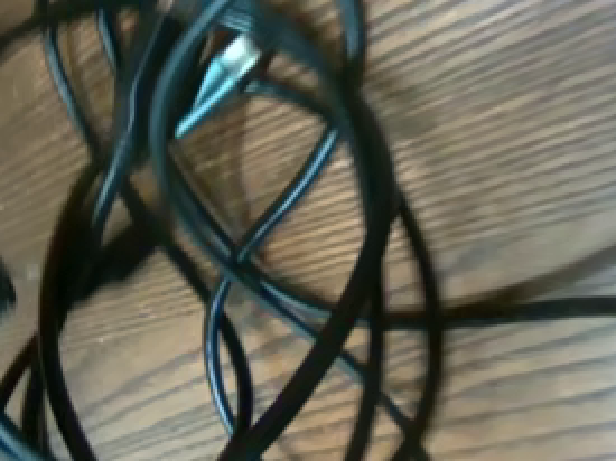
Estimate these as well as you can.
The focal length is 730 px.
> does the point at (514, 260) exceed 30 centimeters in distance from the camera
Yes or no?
no
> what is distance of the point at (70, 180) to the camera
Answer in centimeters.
about 25.1 centimeters
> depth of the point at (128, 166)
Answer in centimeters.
about 21.3 centimeters
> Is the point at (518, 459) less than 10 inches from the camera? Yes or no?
yes
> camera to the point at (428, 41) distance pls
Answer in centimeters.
about 16.7 centimeters
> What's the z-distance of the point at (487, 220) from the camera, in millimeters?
about 180 millimeters
